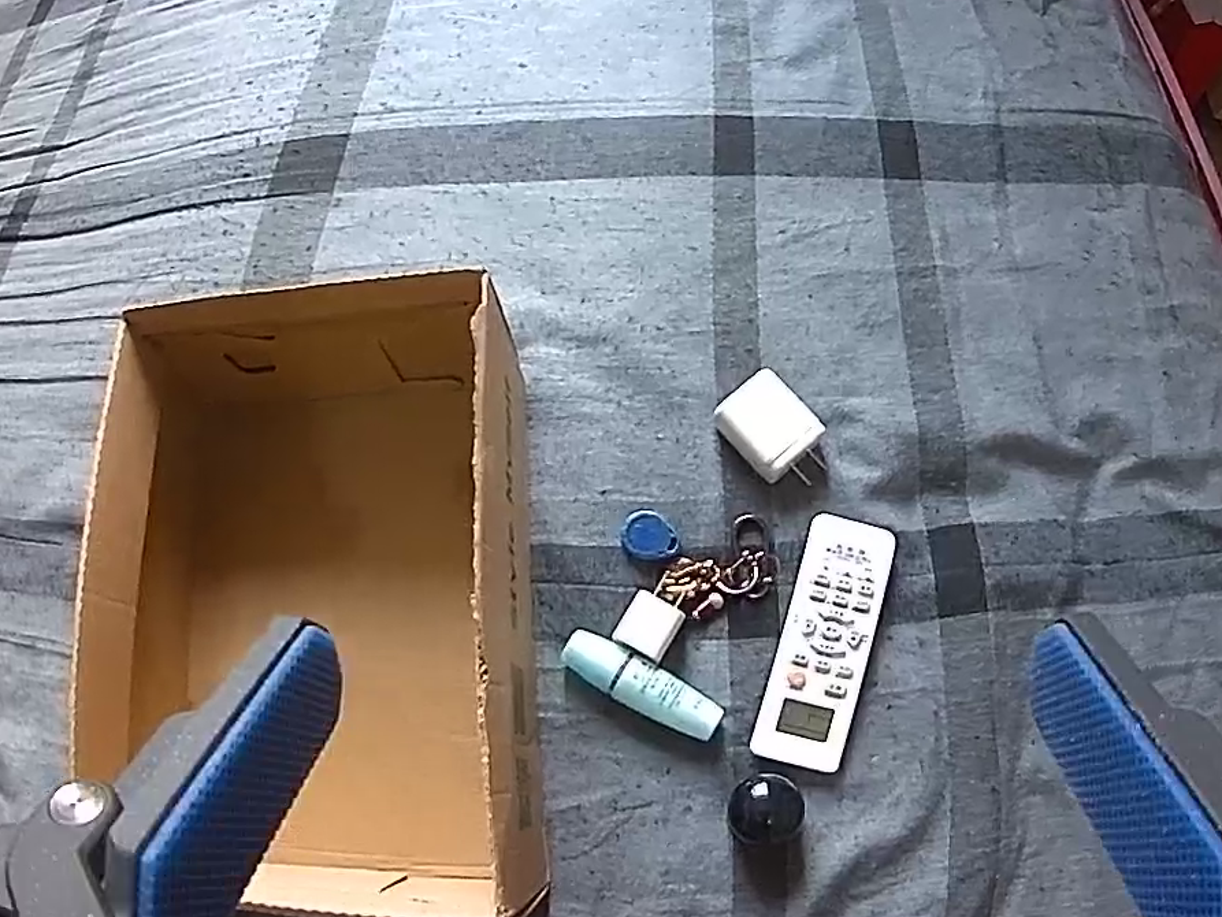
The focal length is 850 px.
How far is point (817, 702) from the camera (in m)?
0.41
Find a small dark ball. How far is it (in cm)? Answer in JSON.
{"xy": [762, 804], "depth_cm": 36.4}
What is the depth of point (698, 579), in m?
0.45
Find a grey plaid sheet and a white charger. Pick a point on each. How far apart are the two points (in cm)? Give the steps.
Grey plaid sheet: pixel (756, 69), depth ≈ 59.3 cm
White charger: pixel (762, 420), depth ≈ 46.3 cm
Difference across the image ≈ 25.2 cm
Depth difference = 59.3 - 46.3 = 13.0 cm
Distance = √(difference across the image² + depth difference²) = √(25.2² + 13.0²) = 28.4 cm
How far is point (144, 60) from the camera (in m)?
0.61
